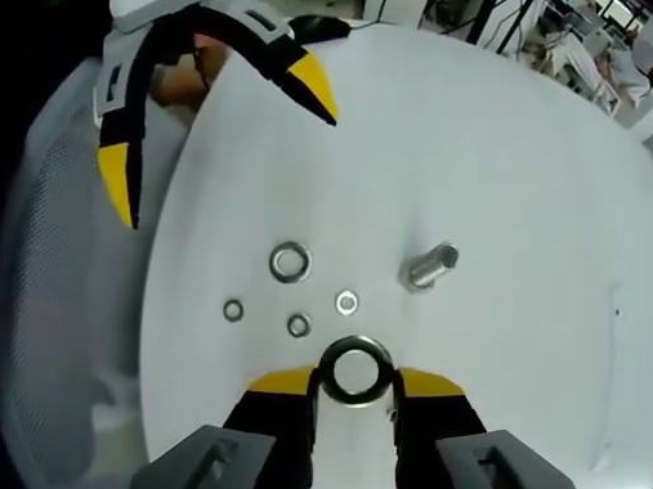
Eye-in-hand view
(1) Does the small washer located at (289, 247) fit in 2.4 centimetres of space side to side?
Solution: no
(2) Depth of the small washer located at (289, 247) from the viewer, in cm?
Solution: 22.6 centimetres
